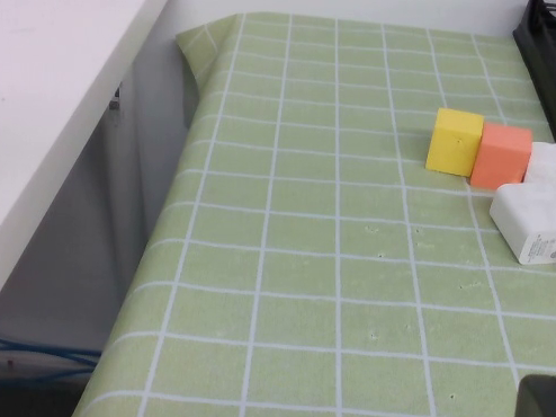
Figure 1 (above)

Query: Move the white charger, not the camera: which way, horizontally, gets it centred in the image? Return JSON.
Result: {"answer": "left"}
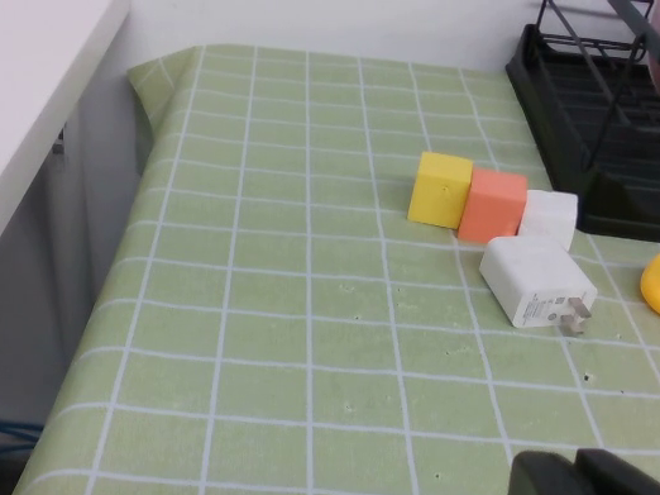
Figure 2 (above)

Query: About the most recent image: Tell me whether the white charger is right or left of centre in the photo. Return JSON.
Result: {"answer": "right"}
